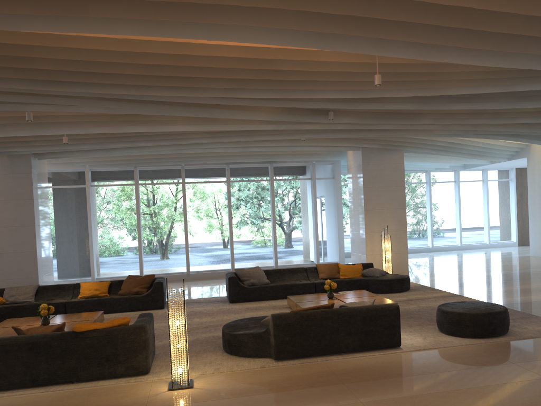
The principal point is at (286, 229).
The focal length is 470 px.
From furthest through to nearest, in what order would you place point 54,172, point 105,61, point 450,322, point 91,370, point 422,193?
point 422,193, point 54,172, point 450,322, point 105,61, point 91,370

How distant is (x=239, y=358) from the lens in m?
5.93

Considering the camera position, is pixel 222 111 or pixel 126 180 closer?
pixel 222 111

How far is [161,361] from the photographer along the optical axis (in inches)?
234

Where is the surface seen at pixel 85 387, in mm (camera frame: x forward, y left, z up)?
(5164, 2214, -1731)

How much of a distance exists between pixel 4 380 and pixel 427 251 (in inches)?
693

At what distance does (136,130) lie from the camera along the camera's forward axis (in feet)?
28.7

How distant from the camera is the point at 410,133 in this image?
34.3ft

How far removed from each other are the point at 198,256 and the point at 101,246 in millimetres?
2886

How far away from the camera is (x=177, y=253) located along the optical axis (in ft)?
47.6

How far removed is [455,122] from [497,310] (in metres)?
4.45

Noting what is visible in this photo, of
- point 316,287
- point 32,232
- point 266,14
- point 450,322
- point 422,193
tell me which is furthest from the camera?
point 422,193

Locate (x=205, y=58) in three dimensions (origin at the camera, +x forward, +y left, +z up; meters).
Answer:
(6.01, 1.04, 2.20)

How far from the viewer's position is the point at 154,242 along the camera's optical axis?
14378 mm

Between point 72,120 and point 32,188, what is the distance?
3780mm

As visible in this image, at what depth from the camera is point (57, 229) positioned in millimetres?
13822

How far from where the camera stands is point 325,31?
15.3ft

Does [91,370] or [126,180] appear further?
[126,180]

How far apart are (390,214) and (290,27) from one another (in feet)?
29.9

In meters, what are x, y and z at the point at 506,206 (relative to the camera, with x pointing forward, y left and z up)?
(21.13, -9.93, 1.04)

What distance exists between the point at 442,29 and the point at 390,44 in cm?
58

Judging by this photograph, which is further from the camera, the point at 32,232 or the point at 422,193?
the point at 422,193

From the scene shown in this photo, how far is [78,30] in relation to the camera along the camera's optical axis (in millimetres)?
4190
